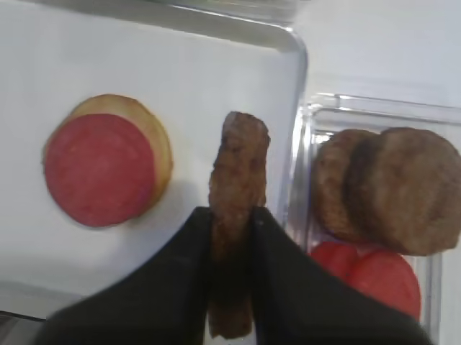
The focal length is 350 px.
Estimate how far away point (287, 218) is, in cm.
28.4
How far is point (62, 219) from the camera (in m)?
0.28
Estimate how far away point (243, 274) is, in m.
0.11
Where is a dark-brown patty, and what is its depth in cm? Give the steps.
Location: (402, 194)
Edge pixels: (401, 128), (401, 253)
Span in the image = 253 - 128 = 125 px
Real span ≈ 8.6 cm
Distance = focal length · real span / span in the image = 350 · 8.6 / 125 = 24.1 cm
